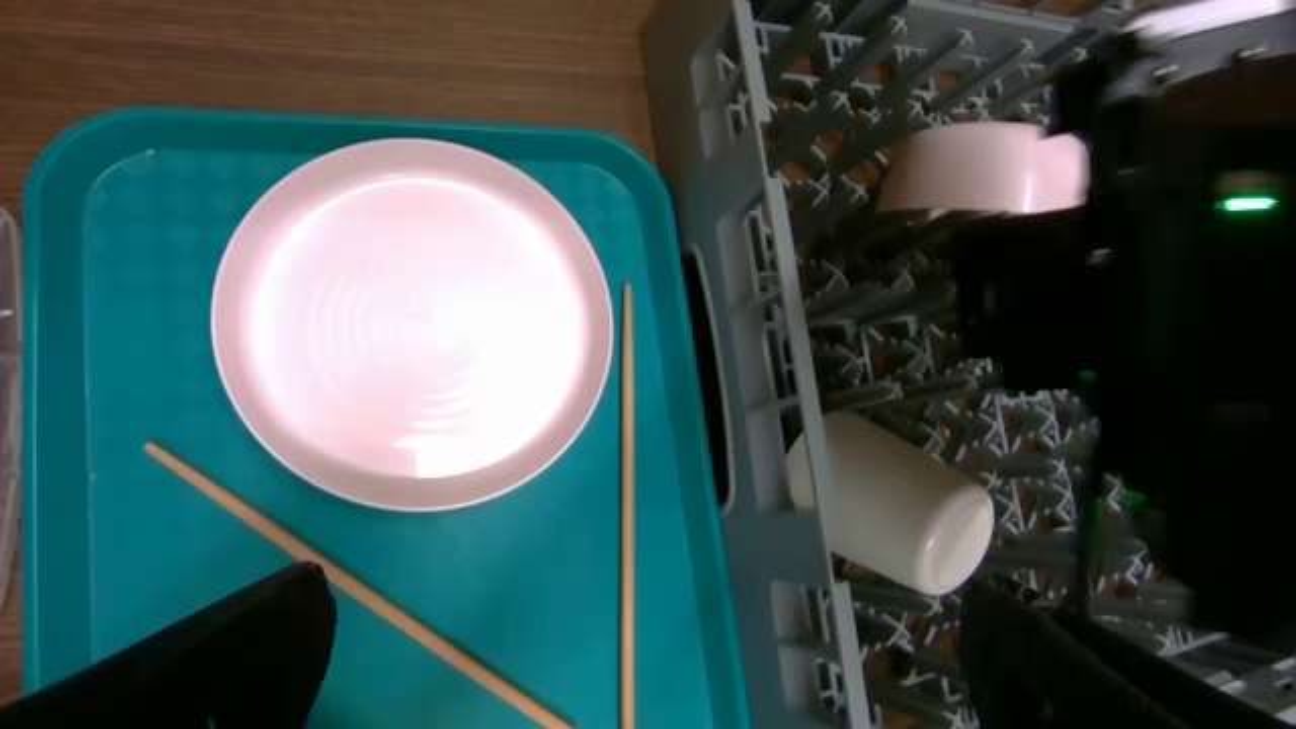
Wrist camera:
the plate width (real) ... 188 mm
the plate z-depth ... 336 mm
